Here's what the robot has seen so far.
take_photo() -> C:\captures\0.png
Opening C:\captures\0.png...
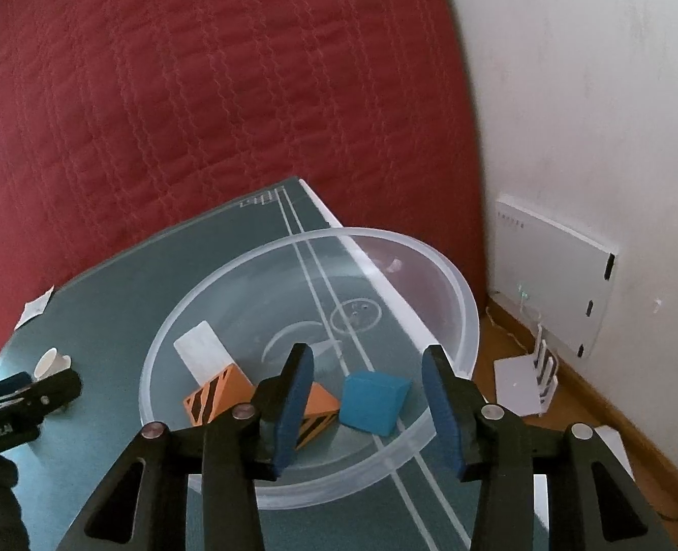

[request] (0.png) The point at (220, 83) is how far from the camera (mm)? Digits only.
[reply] 511
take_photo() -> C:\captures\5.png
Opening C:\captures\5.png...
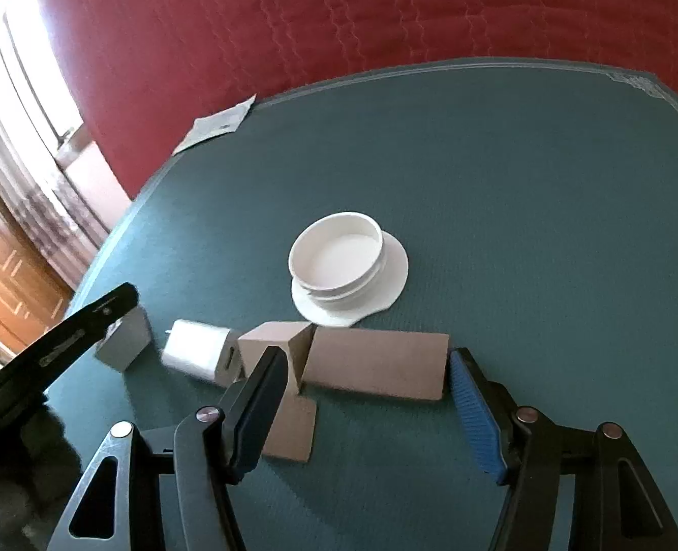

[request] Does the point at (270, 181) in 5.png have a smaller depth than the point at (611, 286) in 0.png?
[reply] yes
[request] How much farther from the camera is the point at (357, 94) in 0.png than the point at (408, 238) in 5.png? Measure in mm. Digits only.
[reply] 426
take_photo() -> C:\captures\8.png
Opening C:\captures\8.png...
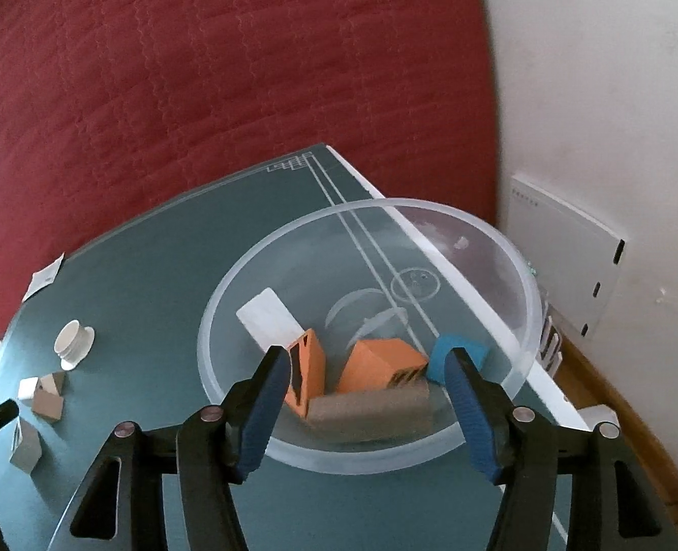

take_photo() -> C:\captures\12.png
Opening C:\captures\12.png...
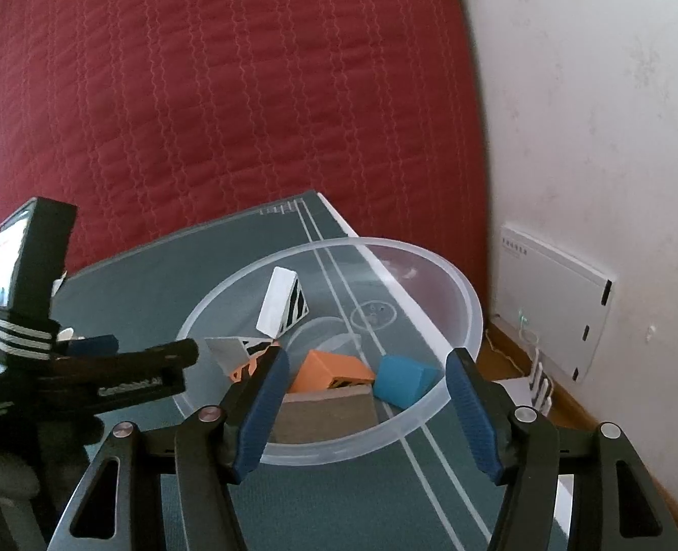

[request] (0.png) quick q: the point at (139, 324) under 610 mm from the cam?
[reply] yes
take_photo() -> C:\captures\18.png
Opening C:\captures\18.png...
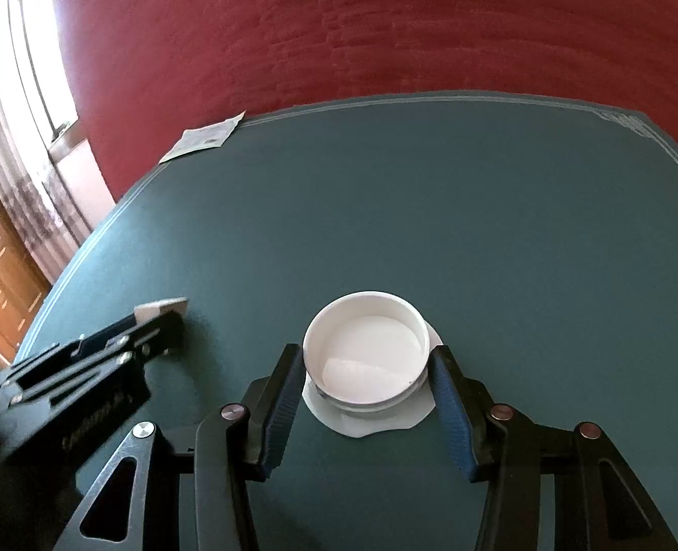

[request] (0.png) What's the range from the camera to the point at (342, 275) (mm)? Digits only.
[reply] 272
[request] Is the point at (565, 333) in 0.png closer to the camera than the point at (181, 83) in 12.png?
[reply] no
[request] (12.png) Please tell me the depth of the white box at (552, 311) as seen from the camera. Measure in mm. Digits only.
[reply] 693
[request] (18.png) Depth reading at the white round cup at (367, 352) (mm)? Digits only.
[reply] 128
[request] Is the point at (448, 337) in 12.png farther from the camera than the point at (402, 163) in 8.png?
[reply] no
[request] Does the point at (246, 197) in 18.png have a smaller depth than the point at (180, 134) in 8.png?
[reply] yes
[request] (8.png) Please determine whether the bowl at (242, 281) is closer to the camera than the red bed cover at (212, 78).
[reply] yes
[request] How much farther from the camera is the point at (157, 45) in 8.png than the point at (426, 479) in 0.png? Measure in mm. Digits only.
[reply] 284
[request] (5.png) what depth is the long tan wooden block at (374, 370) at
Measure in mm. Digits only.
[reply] 122
